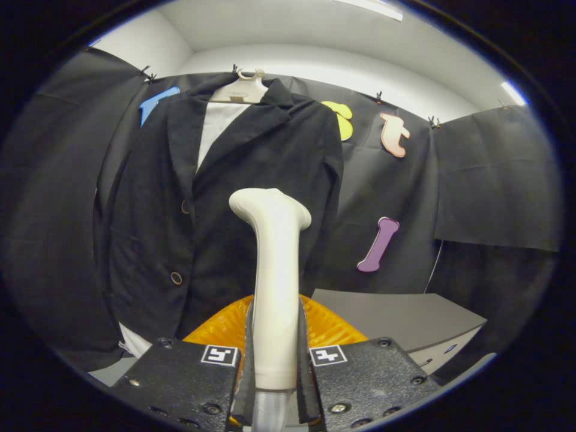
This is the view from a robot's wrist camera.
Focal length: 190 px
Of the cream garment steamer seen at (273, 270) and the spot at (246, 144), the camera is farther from the spot at (246, 144).
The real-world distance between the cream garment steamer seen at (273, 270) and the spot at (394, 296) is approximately 528 millimetres.
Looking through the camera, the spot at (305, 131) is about 306 millimetres away.
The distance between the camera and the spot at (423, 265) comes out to 826 millimetres.
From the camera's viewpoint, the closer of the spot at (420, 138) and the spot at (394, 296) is the spot at (394, 296).
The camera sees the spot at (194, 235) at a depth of 246 millimetres.
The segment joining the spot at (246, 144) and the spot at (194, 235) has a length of 175 millimetres.
